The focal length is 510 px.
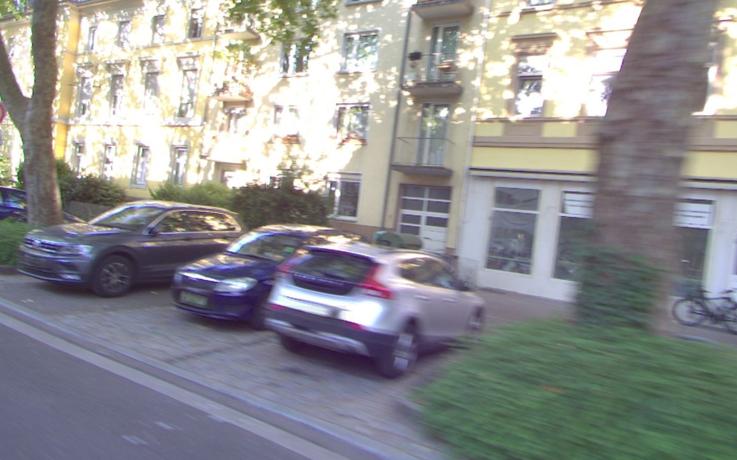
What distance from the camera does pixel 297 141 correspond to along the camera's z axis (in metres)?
22.3

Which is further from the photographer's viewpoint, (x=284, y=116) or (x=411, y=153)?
(x=284, y=116)

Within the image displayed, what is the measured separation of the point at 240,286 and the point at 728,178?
13.4 m

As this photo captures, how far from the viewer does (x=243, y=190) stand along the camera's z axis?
18241 mm

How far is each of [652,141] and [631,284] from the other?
1.35 meters

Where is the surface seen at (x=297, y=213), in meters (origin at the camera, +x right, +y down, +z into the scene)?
(-2.33, -0.54, 17.20)

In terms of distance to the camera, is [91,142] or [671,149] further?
[91,142]

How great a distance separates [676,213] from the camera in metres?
4.91

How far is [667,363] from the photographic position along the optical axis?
3.89m

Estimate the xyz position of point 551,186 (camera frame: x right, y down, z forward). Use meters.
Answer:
(5.86, -1.33, 16.20)

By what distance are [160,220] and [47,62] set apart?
15.3 feet

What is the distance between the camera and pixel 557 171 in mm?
16147

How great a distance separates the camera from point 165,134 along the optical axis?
27173 mm

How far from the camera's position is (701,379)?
13.7 feet

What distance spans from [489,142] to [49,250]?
43.6 ft

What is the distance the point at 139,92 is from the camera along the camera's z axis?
28.7 m

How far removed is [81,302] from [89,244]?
0.90 metres

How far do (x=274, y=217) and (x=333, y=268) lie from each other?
473 inches

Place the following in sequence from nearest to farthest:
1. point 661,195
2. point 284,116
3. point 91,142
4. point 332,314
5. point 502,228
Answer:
1. point 661,195
2. point 332,314
3. point 502,228
4. point 284,116
5. point 91,142

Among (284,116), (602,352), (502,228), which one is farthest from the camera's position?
(284,116)

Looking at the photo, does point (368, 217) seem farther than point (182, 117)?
No

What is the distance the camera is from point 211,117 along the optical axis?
25.3 m

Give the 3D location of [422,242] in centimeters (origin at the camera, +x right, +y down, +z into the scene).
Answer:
(201, 45, 1882)
